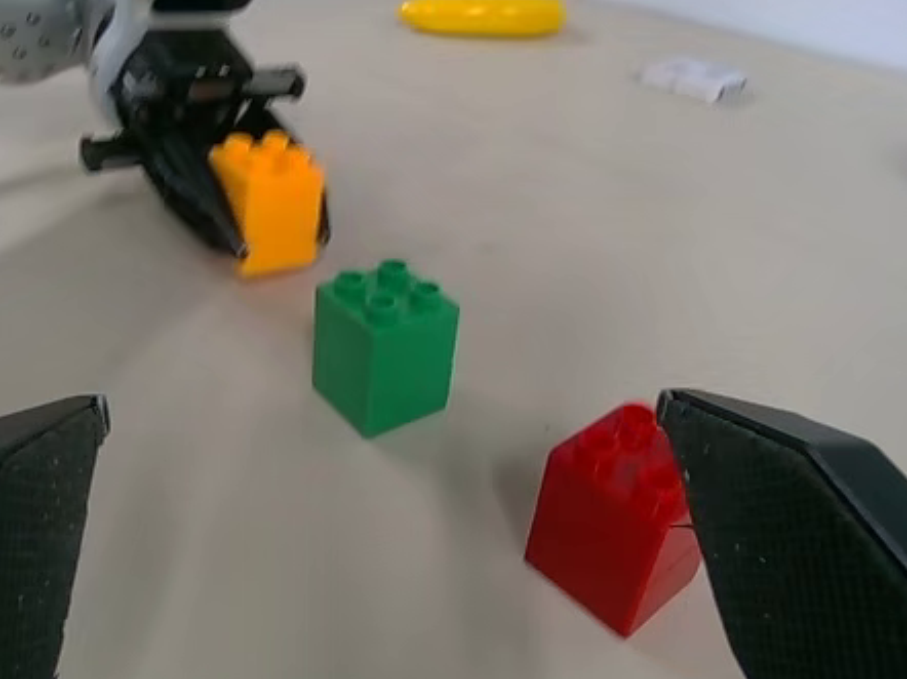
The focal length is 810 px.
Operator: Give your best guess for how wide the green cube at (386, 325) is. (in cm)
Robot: 4.2 cm
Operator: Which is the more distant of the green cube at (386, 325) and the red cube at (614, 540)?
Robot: The green cube
